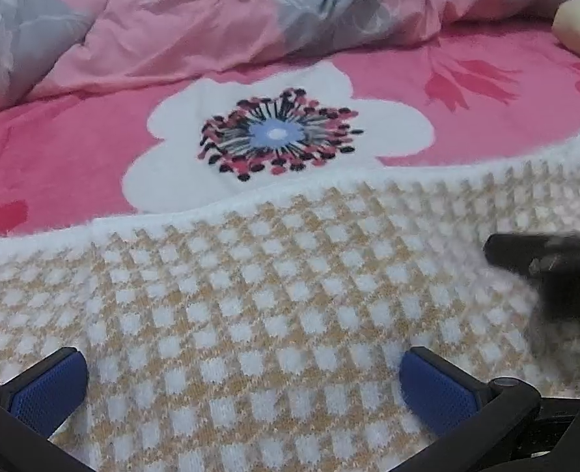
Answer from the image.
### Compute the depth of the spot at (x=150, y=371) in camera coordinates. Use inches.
5.6

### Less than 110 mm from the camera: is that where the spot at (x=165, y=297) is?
no

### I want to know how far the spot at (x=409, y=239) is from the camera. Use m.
0.174

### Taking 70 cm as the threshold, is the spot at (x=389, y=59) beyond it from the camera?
no

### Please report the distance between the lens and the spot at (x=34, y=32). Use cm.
44.7

